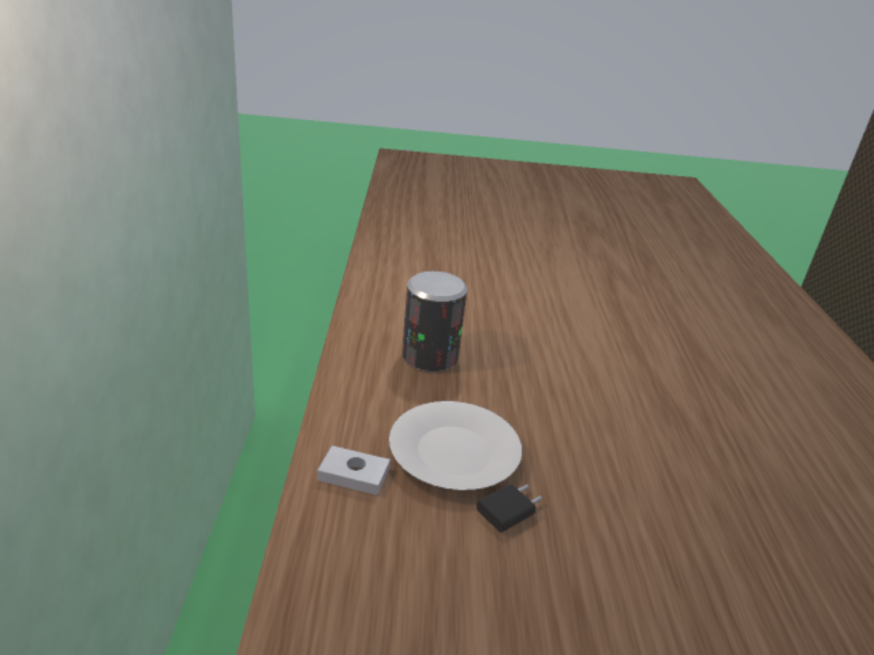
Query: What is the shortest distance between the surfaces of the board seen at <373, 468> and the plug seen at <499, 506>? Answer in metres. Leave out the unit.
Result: 0.10
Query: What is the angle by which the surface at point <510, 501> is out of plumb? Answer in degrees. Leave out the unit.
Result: 90
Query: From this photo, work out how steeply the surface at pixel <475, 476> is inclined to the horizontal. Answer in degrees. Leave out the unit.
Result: 20
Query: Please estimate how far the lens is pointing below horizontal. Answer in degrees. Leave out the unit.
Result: 31
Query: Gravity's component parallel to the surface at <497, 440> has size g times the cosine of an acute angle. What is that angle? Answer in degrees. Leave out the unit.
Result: 67
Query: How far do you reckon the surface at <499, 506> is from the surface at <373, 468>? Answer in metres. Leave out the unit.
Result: 0.13
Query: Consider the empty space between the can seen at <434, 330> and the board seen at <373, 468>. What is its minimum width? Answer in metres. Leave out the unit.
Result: 0.18
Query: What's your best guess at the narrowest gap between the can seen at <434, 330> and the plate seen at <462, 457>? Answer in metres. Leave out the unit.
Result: 0.08
